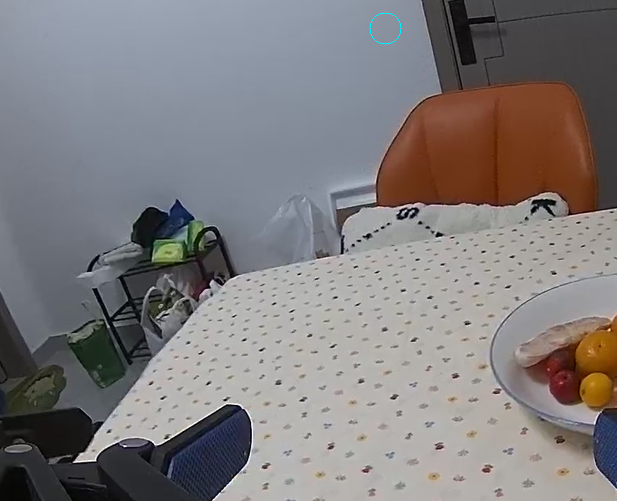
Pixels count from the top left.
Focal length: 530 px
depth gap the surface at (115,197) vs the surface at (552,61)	2 ft
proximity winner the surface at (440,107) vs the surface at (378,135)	The surface at (440,107)
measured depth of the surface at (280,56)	6 ft
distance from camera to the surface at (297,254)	6 ft
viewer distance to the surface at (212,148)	7 ft
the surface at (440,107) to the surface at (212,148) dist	4 ft
